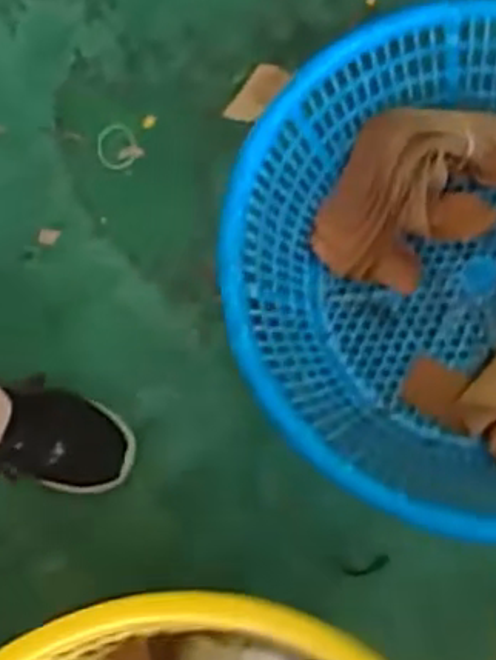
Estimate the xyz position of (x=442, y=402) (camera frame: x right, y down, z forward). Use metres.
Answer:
(0.209, 0.077, 0.937)

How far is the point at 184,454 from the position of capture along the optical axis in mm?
955

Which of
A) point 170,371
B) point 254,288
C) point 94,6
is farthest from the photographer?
point 94,6

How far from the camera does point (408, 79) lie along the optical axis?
3.127 feet

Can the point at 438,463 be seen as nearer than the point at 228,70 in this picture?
Yes

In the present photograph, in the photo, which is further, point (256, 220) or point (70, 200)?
point (70, 200)

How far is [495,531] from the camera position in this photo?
788 millimetres

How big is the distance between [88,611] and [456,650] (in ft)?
1.347

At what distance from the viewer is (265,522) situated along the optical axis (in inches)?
36.99

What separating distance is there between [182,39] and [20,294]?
360mm

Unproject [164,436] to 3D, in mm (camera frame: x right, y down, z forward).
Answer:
(-88, 112, 961)

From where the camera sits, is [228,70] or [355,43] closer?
[355,43]

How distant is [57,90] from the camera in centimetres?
106.3

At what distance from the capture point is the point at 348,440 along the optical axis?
86.1 cm

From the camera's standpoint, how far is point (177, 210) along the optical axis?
1.017m

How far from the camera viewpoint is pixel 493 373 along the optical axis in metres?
0.914

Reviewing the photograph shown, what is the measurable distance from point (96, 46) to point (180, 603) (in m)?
0.696

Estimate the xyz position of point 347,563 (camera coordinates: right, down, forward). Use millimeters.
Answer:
(104, 241, 923)

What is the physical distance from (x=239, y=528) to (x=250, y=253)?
0.291 metres

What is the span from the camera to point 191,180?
1024 millimetres

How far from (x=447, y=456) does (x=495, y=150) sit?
340mm

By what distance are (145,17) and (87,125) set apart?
0.152 m

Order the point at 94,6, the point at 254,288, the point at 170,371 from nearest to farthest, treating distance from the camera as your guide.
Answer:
the point at 254,288 → the point at 170,371 → the point at 94,6
